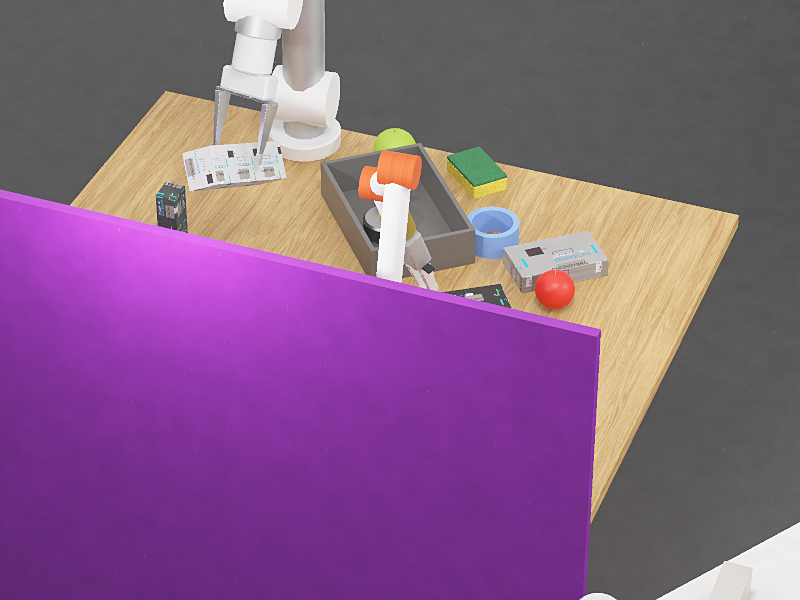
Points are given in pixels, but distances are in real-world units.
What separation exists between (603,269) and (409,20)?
230.3 cm

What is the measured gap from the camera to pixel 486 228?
16.568ft

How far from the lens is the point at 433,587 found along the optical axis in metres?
4.587

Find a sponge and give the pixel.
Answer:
(476, 172)

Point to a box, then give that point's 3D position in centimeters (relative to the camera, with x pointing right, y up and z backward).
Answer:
(555, 256), at (28.2, 7.9, -493.1)

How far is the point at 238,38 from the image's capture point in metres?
4.753

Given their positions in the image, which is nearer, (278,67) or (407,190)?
(407,190)

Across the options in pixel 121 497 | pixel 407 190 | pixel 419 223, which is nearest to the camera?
pixel 407 190

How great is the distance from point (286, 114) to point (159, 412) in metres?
0.840

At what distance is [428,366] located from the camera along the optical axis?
4.303 metres

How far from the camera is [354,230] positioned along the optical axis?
16.283ft

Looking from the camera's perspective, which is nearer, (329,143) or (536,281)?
(536,281)

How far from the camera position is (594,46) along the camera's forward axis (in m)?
7.004

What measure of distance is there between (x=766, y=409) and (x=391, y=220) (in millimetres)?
1723

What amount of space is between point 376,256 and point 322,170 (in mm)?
289

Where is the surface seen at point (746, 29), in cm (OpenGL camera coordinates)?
(90.2, 70.5, -707.0)

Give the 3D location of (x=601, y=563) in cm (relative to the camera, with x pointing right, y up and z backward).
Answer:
(40.4, -52.9, -544.9)

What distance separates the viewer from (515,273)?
491.4cm

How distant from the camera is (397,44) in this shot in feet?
23.004
